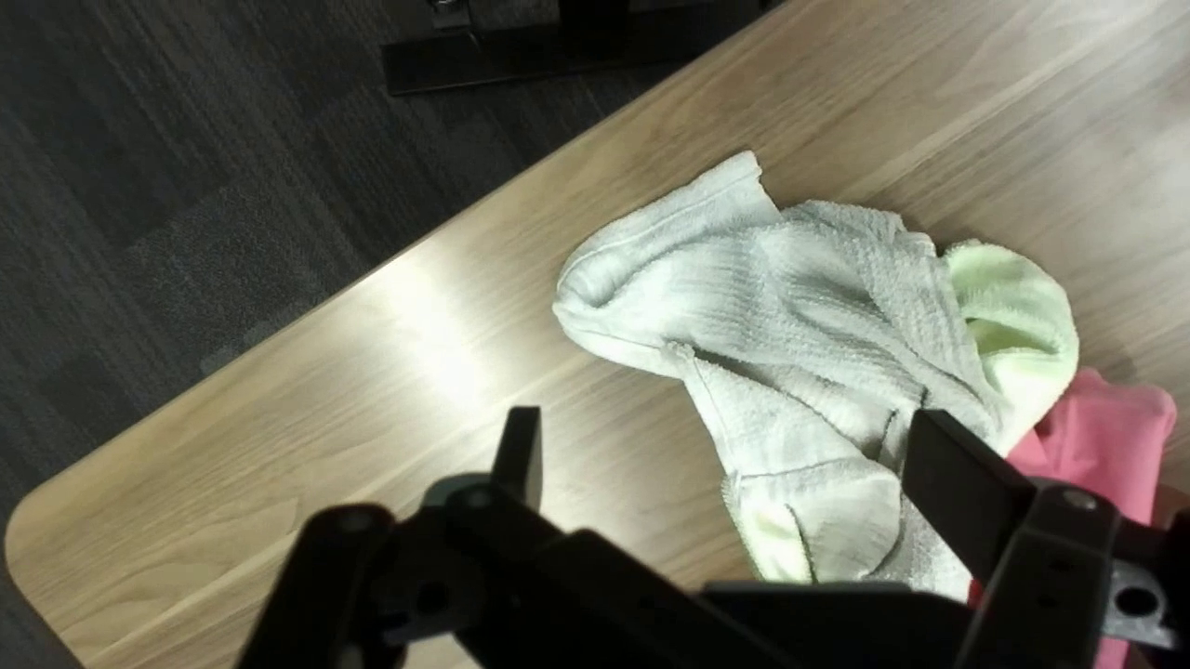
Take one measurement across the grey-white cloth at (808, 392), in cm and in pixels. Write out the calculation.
Real size ≈ 14.3 cm
Edges: (721, 462), (949, 279)
Size in pixels = √((949 − 721)² + (462 − 279)²) = 292 px
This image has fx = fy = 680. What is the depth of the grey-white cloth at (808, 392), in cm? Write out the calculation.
Depth = focal length × real size / size in pixels = 680 × 14.3 / 292 = 33.3 cm
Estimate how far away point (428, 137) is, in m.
1.091
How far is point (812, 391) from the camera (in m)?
0.353
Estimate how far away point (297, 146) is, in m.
1.092
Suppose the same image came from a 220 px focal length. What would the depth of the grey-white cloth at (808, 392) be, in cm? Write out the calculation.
Depth = focal length × real size / size in pixels = 220 × 14.3 / 292 = 10.8 cm
